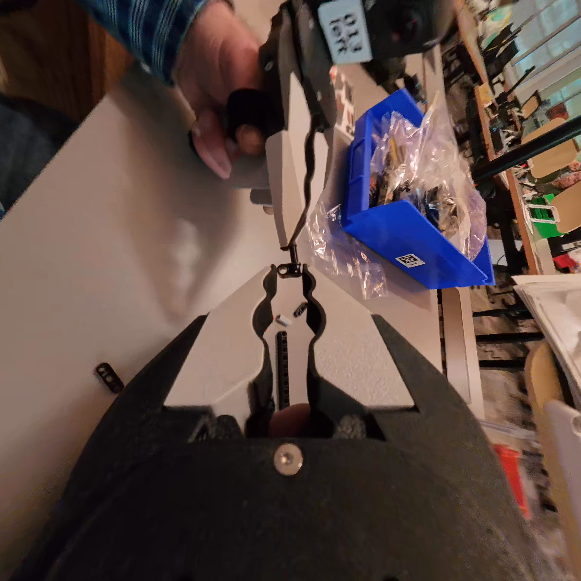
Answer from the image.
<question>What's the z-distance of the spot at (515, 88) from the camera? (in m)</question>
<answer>It's roughly 4.274m from the lens.</answer>
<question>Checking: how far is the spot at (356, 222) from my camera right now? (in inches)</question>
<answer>The camera is 13.4in from the spot at (356, 222).</answer>
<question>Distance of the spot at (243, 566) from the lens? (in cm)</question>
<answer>The spot at (243, 566) sits about 3.7cm away.</answer>
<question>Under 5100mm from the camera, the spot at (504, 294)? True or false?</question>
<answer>True</answer>
